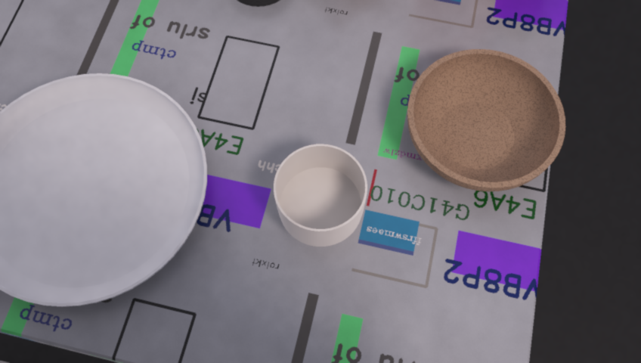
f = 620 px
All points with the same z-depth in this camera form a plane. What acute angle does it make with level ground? 22 deg.
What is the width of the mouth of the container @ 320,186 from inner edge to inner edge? 6.8 cm.
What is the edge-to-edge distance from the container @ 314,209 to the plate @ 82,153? 5.7 cm.
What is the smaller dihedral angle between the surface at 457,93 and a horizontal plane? 33 deg.
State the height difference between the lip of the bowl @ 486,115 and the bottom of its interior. 3.5 cm.
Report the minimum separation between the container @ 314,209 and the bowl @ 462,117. 5.0 cm.
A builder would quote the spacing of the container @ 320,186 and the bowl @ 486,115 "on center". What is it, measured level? 14.8 cm.
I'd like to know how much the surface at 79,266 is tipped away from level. 0 deg.
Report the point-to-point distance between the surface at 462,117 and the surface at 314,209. 15.4 cm.
